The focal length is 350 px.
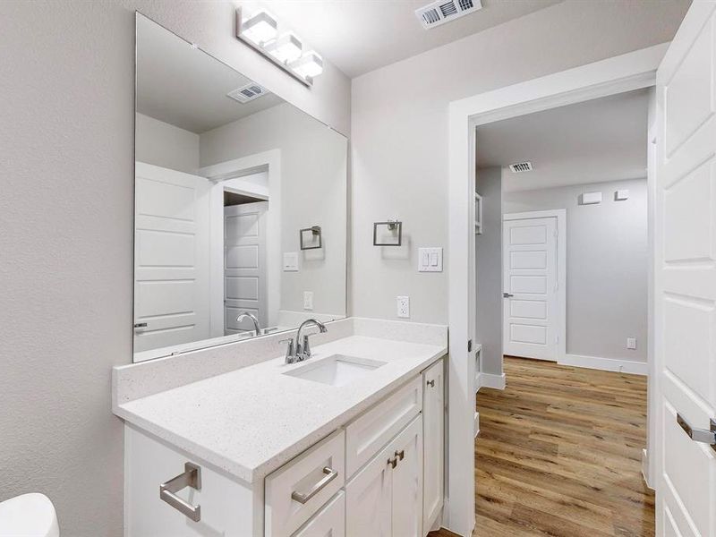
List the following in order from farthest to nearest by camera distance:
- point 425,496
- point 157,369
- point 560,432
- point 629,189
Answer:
point 629,189
point 560,432
point 425,496
point 157,369

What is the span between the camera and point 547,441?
266cm

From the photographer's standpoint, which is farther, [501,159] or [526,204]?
[526,204]

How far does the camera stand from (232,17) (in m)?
1.41

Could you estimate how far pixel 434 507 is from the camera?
1.66m

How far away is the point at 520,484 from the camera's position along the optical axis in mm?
2124

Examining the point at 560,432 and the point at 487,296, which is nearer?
the point at 560,432

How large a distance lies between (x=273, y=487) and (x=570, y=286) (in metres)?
5.08

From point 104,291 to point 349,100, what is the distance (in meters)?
1.70

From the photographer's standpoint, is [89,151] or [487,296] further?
[487,296]

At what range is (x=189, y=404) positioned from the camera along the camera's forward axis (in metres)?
1.04

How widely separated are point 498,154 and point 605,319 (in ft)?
8.94

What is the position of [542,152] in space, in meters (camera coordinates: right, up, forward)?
(1.83, 1.15, 3.53)

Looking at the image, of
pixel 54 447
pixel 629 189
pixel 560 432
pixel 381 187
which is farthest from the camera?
pixel 629 189

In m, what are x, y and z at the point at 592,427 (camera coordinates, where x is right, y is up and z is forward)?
(1.91, -1.29, 2.91)

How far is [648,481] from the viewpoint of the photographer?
7.01 ft

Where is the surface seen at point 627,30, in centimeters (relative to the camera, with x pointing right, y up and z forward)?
(108, 96, 143)

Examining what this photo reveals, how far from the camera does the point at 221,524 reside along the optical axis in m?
0.79

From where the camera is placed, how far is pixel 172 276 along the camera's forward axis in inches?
48.3

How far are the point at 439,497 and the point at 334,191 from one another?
5.52 feet

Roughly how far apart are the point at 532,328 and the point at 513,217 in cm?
162

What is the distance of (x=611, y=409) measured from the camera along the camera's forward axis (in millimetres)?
3291

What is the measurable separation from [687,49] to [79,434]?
207 centimetres
